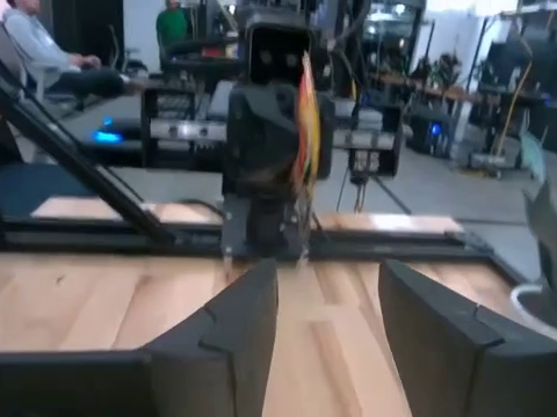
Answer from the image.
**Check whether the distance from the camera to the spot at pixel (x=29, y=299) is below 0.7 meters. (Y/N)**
Y

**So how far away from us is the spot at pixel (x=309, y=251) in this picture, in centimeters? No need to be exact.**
55 centimeters

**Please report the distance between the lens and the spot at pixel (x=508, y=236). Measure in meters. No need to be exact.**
2.77 meters

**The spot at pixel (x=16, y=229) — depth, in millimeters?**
527 millimeters

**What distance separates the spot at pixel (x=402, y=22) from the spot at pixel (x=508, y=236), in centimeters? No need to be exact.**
319 centimeters

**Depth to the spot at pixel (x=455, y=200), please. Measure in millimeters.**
3401 millimeters

